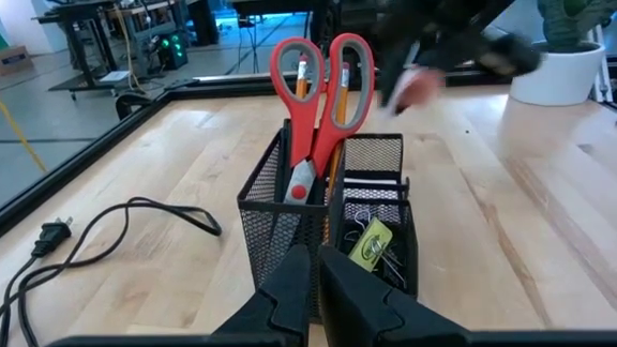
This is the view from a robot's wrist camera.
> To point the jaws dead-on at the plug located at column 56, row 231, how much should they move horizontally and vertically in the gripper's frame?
23.5 cm to the left; 9.7 cm down.
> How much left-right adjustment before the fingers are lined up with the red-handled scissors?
1.3 cm to the right.
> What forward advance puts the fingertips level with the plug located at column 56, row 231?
About 21.8 cm.
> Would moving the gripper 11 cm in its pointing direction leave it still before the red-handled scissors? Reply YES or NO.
YES.
